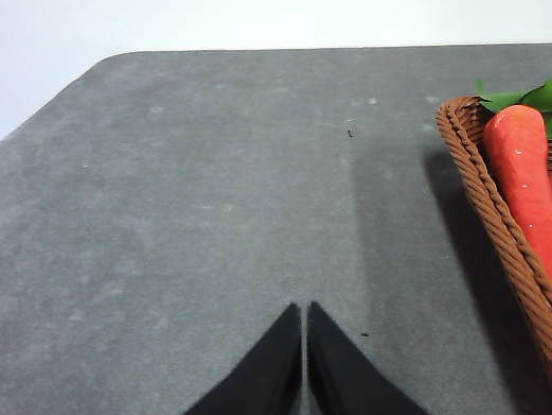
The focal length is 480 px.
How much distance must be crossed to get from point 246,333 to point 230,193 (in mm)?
146

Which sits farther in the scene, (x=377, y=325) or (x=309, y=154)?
(x=309, y=154)

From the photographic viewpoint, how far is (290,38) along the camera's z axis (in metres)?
0.681

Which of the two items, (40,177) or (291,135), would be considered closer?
(40,177)

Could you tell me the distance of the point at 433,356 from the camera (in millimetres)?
248

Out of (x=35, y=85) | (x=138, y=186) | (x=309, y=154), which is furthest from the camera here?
(x=35, y=85)

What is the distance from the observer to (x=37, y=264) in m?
0.328

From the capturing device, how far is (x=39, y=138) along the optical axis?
19.23 inches

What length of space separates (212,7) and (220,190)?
1.249ft

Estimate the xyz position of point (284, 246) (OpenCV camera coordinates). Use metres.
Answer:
(0.006, 0.027, 0.330)

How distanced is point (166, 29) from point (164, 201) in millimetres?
397

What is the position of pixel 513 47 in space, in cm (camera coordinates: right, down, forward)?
(33.2, -22.4, 65.5)

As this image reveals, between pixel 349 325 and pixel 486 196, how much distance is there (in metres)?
0.103

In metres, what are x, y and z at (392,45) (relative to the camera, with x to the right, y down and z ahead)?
(0.166, -0.231, 0.676)

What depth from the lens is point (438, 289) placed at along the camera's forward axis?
0.940ft

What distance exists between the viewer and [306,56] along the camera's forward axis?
0.671 meters

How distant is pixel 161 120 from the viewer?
51.2 cm

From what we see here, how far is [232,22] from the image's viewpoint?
2.214 feet

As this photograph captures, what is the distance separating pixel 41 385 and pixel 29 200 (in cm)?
19.1

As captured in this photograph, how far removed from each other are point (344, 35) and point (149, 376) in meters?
0.558

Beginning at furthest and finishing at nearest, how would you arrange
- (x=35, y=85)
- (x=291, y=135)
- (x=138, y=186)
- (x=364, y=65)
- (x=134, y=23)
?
(x=35, y=85) > (x=134, y=23) > (x=364, y=65) > (x=291, y=135) > (x=138, y=186)

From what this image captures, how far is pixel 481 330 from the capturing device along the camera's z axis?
0.259m

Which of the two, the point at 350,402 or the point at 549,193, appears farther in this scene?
the point at 549,193
